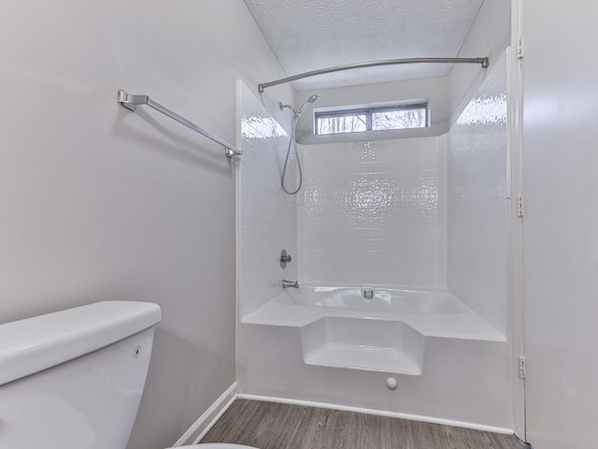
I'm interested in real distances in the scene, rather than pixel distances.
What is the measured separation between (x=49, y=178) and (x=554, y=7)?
185cm

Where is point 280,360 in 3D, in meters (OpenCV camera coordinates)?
(-0.11, 0.80, 1.66)

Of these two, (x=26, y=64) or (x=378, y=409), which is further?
(x=378, y=409)

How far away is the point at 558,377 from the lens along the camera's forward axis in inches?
43.4

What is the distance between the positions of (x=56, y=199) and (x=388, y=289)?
241 cm

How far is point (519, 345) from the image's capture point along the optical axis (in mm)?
1356

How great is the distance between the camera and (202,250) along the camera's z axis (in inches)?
54.5

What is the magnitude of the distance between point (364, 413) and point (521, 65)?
6.35 feet

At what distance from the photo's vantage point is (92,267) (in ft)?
2.75

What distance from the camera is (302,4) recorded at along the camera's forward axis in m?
1.85

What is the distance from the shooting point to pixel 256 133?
1.98m

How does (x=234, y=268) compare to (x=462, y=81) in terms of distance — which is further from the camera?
(x=462, y=81)

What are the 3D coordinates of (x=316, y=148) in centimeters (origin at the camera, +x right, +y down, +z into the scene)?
(18, -79, 295)

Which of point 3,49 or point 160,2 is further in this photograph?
point 160,2

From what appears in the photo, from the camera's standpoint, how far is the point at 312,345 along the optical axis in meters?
1.75

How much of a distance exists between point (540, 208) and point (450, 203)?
130 centimetres

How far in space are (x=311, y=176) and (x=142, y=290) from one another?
2.19 meters

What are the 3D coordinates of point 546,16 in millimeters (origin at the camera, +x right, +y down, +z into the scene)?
(1024, -861, 1172)

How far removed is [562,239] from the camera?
1.08 m

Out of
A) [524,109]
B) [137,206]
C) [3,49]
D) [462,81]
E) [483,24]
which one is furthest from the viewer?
[462,81]

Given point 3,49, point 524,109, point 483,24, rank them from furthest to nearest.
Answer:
1. point 483,24
2. point 524,109
3. point 3,49

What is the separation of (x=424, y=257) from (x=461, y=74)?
1.59 metres

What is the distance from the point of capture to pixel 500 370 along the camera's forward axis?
1397 mm
